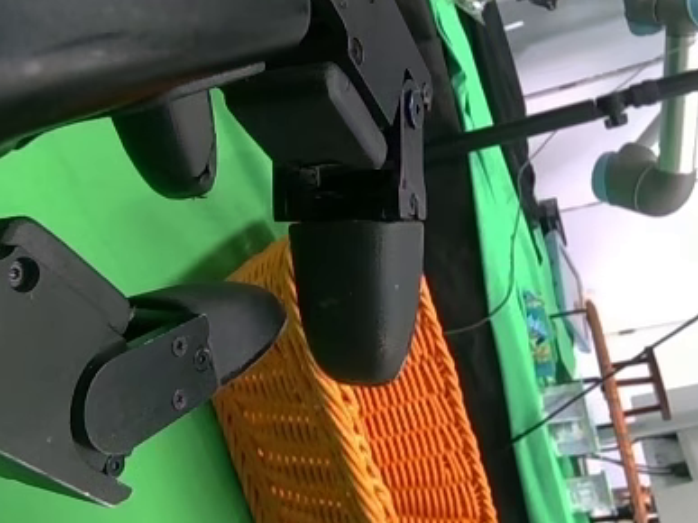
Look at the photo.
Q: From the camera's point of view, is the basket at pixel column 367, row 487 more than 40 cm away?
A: no
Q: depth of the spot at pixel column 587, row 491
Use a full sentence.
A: From the lens, the spot at pixel column 587, row 491 is about 103.3 cm away.
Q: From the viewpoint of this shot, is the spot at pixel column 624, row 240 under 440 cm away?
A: yes
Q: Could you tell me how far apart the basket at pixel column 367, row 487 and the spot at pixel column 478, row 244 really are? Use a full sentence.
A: The direct distance between the basket at pixel column 367, row 487 and the spot at pixel column 478, row 244 works out to 61.7 cm.
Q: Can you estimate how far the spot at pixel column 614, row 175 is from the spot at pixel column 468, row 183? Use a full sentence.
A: The distance separating the spot at pixel column 468, row 183 and the spot at pixel column 614, row 175 is roughly 76.4 cm.
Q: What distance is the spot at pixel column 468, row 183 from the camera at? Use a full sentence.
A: Judging by eye, the spot at pixel column 468, row 183 is 86.8 cm from the camera.
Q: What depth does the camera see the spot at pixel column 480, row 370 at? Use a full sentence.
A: The estimated depth of the spot at pixel column 480, row 370 from the camera is 96.0 cm.
